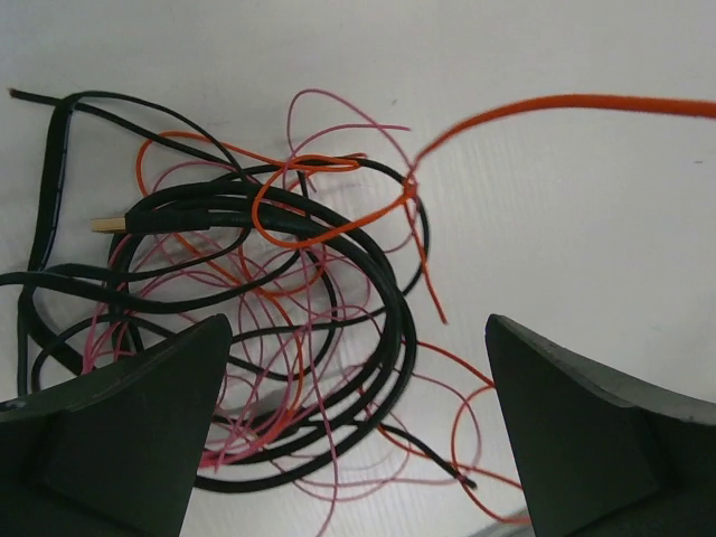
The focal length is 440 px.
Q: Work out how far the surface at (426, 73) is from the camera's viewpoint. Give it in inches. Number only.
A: 8.9
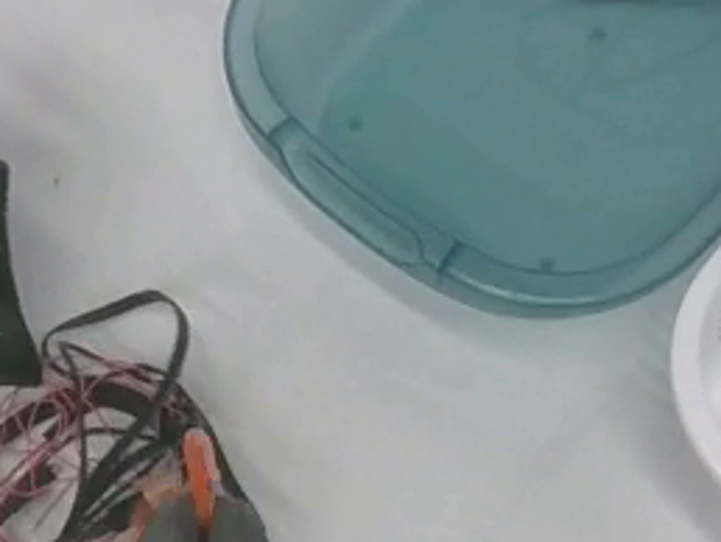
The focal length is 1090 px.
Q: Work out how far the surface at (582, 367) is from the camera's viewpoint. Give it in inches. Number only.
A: 21.1
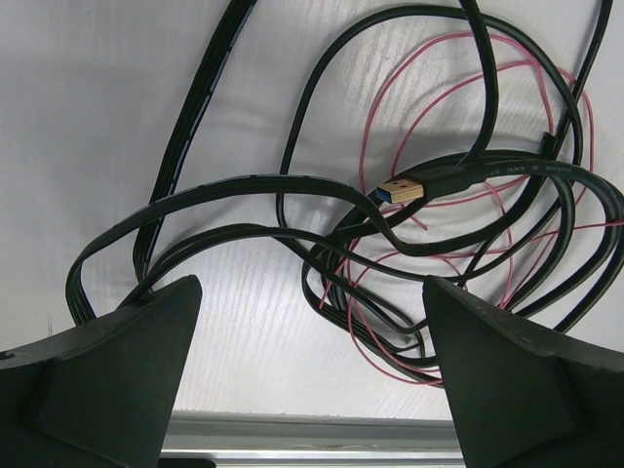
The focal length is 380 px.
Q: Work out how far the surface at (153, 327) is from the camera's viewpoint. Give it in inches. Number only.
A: 4.2
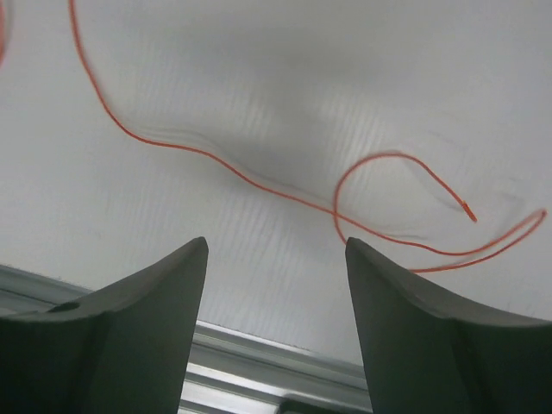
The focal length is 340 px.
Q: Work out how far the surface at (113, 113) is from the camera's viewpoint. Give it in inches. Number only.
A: 8.5
